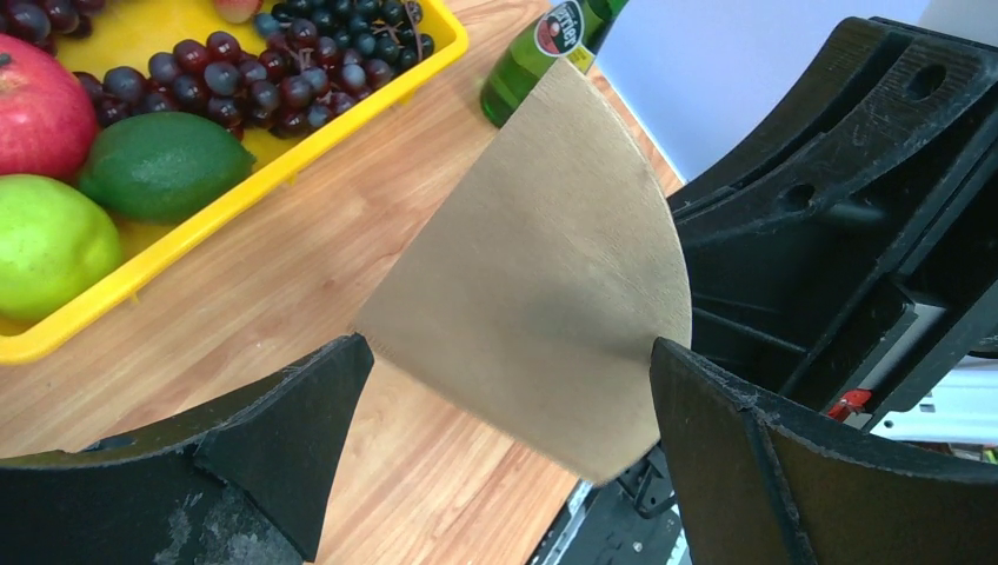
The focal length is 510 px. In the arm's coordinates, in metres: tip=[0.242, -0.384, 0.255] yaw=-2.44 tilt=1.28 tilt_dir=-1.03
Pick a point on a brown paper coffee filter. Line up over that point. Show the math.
Brown paper coffee filter: at (529, 297)
Where the gripper would land: (495, 350)
Offset right in the picture ≈ 0.001 m
Offset up in the picture ≈ 0.012 m
Picture right, in the arm's axes = (cos(yaw), sin(yaw)) = (cos(-2.44), sin(-2.44)) = (-0.764, -0.645)
Picture up, in the arm's axes = (-sin(yaw), cos(yaw)) = (0.645, -0.764)
Move = offset right × picture right + offset up × picture up = 0.001 × (-0.764, -0.645) + 0.012 × (0.645, -0.764) = (0.007, -0.010) m
Target = tip + move = (0.242, -0.384) + (0.007, -0.010) = (0.249, -0.394) m
Distance to move = √(0.007² + (-0.010)²) = 0.012 m
Already lined up (within 0.02 m)? 0.012 < 0.02, so yes
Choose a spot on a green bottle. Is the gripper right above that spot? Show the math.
Green bottle: at (566, 34)
Where the gripper would land: (495, 350)
Offset right in the picture ≈ 0.112 m
Offset up in the picture ≈ 0.281 m
Picture right, in the arm's axes = (cos(yaw), sin(yaw)) = (cos(-2.44), sin(-2.44)) = (-0.764, -0.645)
Picture up, in the arm's axes = (-sin(yaw), cos(yaw)) = (0.645, -0.764)
Move = offset right × picture right + offset up × picture up = 0.112 × (-0.764, -0.645) + 0.281 × (0.645, -0.764) = (0.096, -0.287) m
Target = tip + move = (0.242, -0.384) + (0.096, -0.287) = (0.338, -0.671) m
Distance to move = √(0.096² + (-0.287)²) = 0.303 m
Lined up (within 0.02 m)? 0.303 ≥ 0.02, so no
